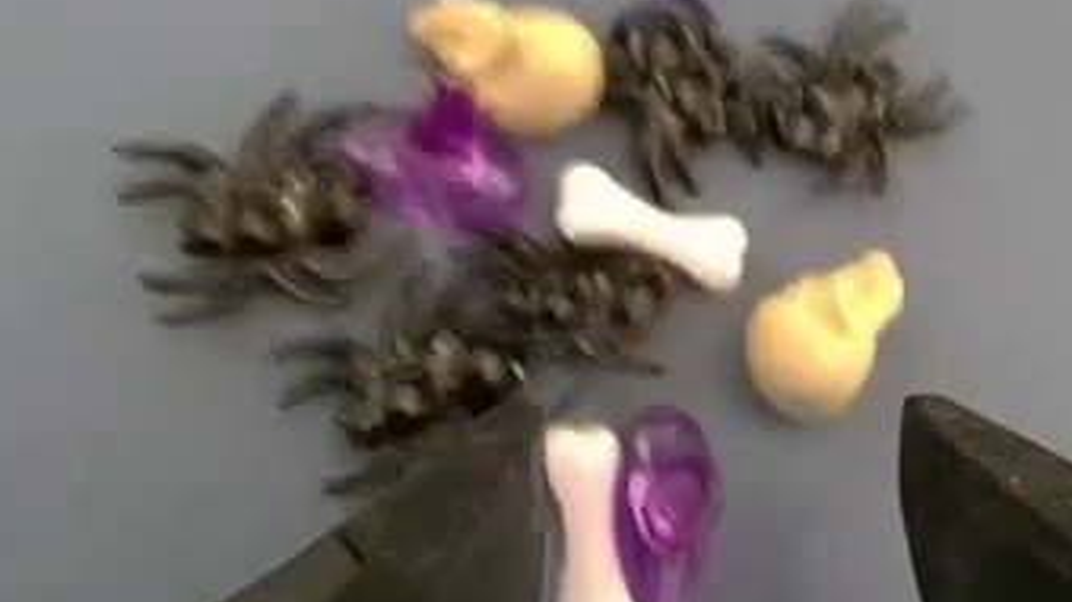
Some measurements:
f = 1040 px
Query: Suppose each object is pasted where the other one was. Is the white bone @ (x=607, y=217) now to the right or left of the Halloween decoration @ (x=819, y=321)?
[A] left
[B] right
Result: B
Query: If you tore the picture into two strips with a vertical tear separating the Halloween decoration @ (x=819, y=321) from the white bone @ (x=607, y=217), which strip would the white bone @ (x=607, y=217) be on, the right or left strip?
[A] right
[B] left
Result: B
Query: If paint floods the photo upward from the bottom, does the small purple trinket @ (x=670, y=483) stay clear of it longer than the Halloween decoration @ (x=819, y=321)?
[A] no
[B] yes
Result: A
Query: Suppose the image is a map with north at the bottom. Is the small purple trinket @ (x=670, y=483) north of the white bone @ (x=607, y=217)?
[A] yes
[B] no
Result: A
